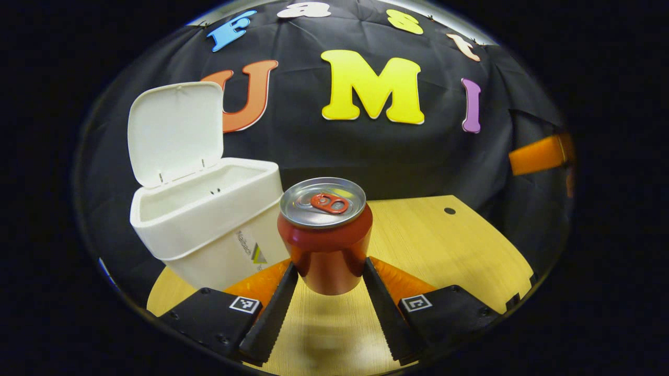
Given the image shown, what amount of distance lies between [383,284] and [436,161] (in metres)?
0.596

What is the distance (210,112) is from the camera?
8.20 inches

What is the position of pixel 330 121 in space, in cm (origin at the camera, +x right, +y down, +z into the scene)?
(-0.9, -23.0, 44.5)

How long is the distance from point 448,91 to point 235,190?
736 millimetres

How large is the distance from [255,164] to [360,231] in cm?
19.4

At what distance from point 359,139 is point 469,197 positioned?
25.49 inches

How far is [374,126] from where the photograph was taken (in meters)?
0.459

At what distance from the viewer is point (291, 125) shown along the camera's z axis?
0.439 m

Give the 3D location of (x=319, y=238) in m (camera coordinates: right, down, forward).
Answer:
(-0.007, 0.027, 0.083)

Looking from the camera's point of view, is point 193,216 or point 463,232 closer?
point 193,216

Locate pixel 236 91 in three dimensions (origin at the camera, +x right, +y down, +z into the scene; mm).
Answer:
(-306, -361, 370)

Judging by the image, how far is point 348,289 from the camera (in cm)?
12.5

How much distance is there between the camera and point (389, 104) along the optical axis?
0.430 metres

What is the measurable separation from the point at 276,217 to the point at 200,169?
185mm

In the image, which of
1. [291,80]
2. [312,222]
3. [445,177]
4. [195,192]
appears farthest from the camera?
[445,177]

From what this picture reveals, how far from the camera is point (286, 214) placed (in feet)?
0.282

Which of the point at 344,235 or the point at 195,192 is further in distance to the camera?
the point at 195,192

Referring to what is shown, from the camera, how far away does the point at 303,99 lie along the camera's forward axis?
1.347 feet

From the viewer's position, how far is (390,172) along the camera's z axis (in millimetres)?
550

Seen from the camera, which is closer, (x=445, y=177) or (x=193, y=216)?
(x=193, y=216)

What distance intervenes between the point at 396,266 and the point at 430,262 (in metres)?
0.093

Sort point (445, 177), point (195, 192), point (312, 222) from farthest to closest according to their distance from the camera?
point (445, 177) → point (195, 192) → point (312, 222)

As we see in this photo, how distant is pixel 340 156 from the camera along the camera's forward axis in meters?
0.496
